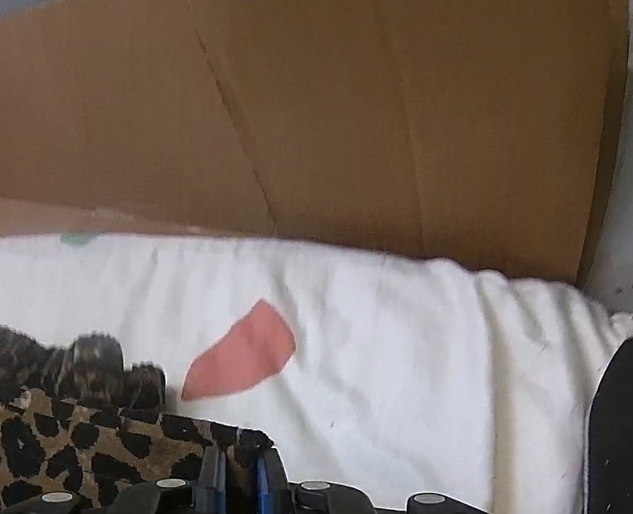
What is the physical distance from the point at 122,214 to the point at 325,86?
0.272 meters

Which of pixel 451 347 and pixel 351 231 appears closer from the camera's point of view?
pixel 451 347

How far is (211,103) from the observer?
0.332 meters

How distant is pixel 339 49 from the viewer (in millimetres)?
255

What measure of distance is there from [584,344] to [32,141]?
50.4 cm

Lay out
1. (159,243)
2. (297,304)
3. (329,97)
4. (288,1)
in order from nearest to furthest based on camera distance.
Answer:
(288,1)
(329,97)
(297,304)
(159,243)

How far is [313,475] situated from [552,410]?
121mm

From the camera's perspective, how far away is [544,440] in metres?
0.219

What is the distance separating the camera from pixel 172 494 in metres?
0.086

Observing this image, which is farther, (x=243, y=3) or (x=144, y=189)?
(x=144, y=189)

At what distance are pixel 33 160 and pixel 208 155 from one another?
248mm

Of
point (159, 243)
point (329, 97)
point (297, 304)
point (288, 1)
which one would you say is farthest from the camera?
point (159, 243)

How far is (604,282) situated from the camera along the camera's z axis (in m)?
0.306

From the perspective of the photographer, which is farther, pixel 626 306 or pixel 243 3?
pixel 626 306

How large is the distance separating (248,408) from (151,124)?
22.7 cm

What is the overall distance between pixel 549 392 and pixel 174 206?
318 millimetres

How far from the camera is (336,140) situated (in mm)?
298

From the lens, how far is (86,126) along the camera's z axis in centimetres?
41.4

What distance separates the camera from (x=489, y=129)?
10.16 inches

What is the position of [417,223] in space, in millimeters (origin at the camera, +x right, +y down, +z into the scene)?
(63, -22, 325)

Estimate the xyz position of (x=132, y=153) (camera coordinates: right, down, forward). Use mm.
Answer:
(-148, -89, 408)

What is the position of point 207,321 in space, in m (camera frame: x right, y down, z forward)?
(-0.069, 0.041, 0.326)

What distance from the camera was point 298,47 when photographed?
10.24 inches
